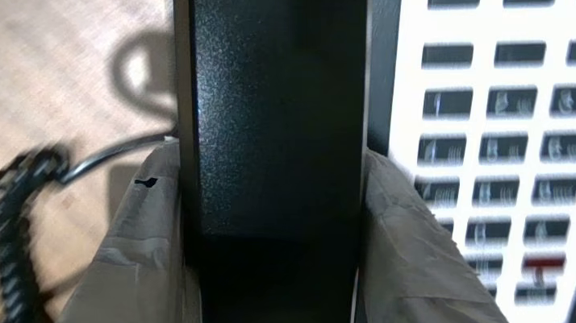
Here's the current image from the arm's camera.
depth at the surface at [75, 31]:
19.6 centimeters.
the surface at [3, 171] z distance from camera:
20.7 centimeters.
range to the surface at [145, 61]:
19.9 centimeters.
